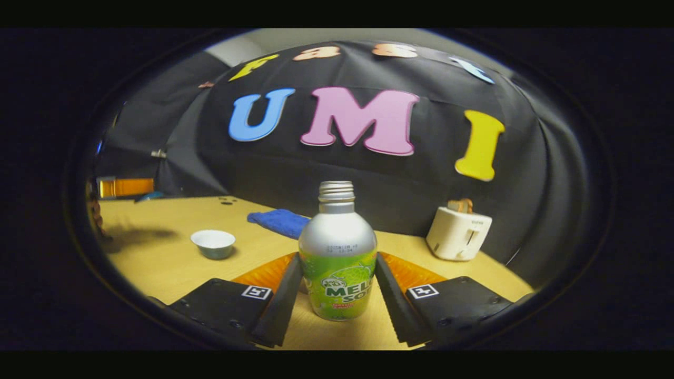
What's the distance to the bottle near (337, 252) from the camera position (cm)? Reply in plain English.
The camera is separated from the bottle near (337, 252) by 11.4 centimetres.
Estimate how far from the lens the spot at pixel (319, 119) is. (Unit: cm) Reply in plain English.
From the look of it, the spot at pixel (319, 119) is 54.5 centimetres from the camera.
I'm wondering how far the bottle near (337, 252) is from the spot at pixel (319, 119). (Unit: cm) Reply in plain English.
The distance separating the spot at pixel (319, 119) and the bottle near (337, 252) is roughly 55.9 centimetres.
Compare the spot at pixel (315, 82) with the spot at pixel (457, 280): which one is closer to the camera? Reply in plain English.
The spot at pixel (315, 82) and the spot at pixel (457, 280) differ in depth, and the closer of them is the spot at pixel (457, 280).
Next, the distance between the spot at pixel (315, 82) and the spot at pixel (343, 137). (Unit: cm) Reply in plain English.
Between the spot at pixel (315, 82) and the spot at pixel (343, 137), the distance is 30.3 centimetres.
